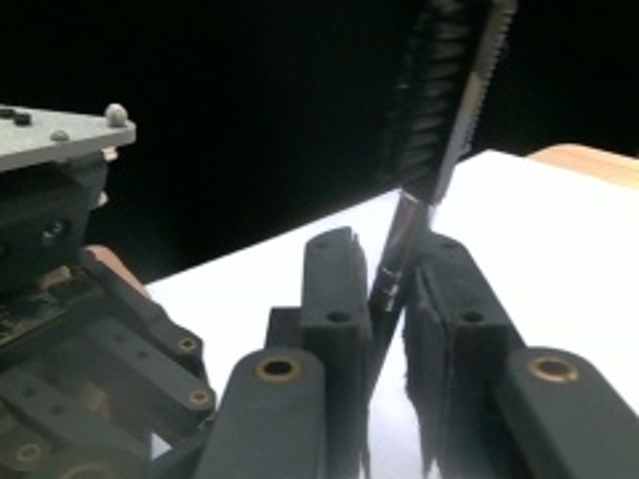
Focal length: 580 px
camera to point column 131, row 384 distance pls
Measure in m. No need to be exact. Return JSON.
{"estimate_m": 0.17}
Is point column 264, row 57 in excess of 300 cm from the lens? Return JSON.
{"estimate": false}
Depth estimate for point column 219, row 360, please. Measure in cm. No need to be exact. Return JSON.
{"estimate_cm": 38}
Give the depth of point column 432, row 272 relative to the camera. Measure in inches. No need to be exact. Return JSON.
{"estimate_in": 3}
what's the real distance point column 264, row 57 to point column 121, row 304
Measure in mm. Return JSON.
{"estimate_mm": 1100}
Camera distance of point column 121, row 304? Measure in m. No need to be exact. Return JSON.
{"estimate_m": 0.18}
